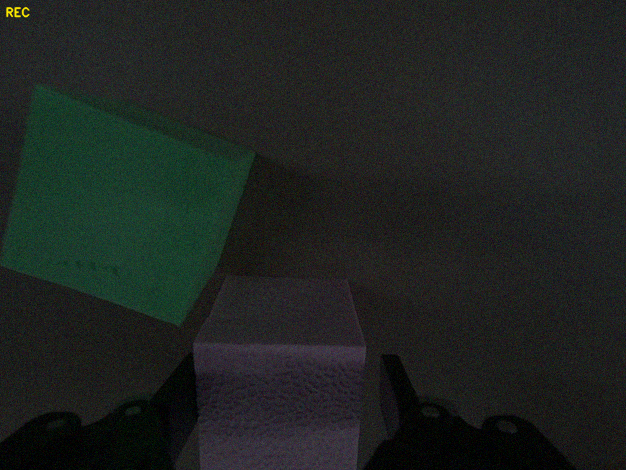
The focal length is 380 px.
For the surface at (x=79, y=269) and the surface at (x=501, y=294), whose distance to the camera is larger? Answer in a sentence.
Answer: Comparing the surface at (x=79, y=269) with the surface at (x=501, y=294), the object at greater depth is the surface at (x=501, y=294).
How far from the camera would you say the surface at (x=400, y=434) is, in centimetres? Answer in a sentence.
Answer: The z-distance from the camera to the surface at (x=400, y=434) is 9.6 centimetres.
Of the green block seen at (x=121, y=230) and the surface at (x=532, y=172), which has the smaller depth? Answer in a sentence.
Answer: From the camera's viewpoint, the closer of the green block seen at (x=121, y=230) and the surface at (x=532, y=172) is the green block seen at (x=121, y=230).
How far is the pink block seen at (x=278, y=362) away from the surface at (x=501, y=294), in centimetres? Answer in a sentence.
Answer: Measured point to point, the pink block seen at (x=278, y=362) and the surface at (x=501, y=294) are 12.8 centimetres apart.
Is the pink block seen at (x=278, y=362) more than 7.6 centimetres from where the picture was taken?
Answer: yes
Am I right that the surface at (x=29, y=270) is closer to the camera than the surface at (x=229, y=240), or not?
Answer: yes
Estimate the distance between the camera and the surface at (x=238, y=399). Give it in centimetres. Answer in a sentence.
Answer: The camera's distance to the surface at (x=238, y=399) comes out to 12.9 centimetres.
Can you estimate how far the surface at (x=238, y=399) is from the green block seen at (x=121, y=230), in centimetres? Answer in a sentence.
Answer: The green block seen at (x=121, y=230) and the surface at (x=238, y=399) sit about 6.8 centimetres from each other.
